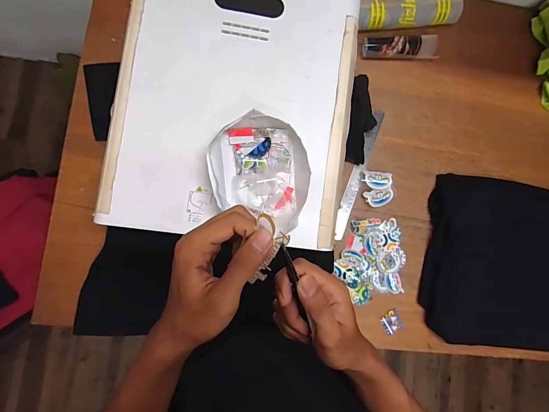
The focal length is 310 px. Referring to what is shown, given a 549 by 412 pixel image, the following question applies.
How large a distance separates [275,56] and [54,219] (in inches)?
21.60

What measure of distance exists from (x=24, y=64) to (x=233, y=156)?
1559mm

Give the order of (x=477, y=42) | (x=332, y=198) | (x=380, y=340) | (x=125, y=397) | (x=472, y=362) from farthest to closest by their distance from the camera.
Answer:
1. (x=472, y=362)
2. (x=477, y=42)
3. (x=380, y=340)
4. (x=332, y=198)
5. (x=125, y=397)

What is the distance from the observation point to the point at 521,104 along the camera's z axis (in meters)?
0.756

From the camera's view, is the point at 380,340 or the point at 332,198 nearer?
the point at 332,198

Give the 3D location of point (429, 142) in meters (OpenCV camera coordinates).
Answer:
(0.376, -0.152, 0.739)

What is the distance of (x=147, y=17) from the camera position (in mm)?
547

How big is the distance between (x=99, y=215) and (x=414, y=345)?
2.285ft

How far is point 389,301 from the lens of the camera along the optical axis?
2.300 feet

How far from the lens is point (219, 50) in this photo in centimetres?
54.8

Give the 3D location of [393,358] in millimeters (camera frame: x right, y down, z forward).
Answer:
(551, 699, 1394)

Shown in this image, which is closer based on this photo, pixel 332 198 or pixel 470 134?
pixel 332 198

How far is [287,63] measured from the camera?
56.1 centimetres

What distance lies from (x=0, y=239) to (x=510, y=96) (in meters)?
1.295

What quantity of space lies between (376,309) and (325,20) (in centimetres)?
60.3

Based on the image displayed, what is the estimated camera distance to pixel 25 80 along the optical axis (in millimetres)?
1513

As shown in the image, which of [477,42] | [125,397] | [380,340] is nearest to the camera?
[125,397]

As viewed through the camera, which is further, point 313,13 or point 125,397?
point 313,13

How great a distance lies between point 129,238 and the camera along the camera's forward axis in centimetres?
61.3

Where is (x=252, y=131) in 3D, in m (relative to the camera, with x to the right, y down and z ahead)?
(-0.036, -0.125, 0.531)

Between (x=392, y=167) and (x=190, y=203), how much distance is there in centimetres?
48.1

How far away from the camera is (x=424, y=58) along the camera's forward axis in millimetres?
752

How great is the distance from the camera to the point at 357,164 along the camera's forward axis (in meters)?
0.720
